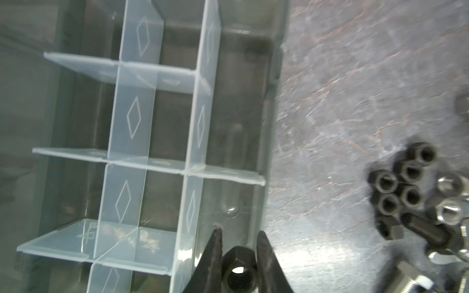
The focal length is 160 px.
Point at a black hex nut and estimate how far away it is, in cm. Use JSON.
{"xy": [422, 151], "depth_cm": 17.2}
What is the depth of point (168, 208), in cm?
17.5
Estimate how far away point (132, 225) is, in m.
0.165
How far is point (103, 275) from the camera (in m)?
0.134
